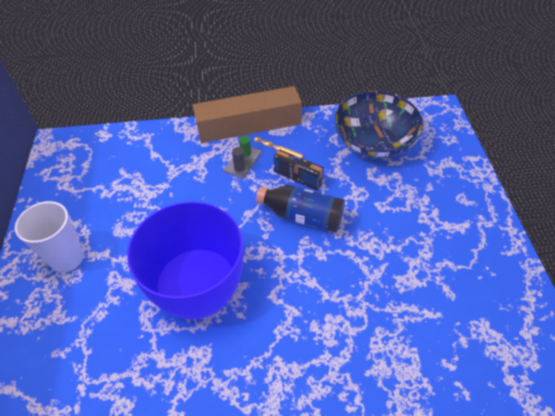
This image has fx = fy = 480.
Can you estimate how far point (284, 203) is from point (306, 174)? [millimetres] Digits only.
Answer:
90
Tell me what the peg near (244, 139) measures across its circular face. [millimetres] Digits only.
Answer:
22
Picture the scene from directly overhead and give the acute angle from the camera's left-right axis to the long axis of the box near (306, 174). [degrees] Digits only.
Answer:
31
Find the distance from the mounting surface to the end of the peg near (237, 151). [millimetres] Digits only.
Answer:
44
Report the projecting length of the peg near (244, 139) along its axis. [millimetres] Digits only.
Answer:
36
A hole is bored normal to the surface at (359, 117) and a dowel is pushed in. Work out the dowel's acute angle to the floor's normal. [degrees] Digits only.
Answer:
41
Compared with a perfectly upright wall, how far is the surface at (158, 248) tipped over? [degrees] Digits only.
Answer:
13
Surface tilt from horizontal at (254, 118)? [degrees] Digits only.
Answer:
90
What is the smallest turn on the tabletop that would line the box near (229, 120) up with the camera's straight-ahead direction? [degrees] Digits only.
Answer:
77
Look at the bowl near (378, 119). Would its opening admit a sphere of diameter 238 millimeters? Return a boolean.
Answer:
False
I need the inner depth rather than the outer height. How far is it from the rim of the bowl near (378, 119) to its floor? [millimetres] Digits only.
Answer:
54
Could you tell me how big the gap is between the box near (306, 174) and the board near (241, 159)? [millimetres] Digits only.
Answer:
44
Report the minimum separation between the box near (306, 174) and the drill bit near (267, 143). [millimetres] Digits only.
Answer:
29
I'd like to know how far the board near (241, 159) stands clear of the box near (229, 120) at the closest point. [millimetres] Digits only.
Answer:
31
